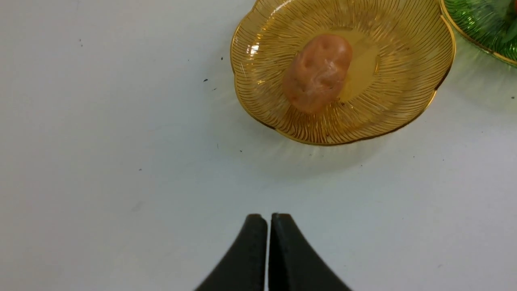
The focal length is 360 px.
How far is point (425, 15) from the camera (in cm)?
40.7
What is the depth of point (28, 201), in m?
0.494
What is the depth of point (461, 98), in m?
0.400
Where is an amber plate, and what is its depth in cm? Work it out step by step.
Location: (397, 30)
Edges: (234, 72), (447, 72)
Size in pixels = 447 - 234 = 213 px
True size ~ 23.1 cm
Distance from the camera = focal length * true size / size in pixels = 360 * 23.1 / 213 = 39.0 cm
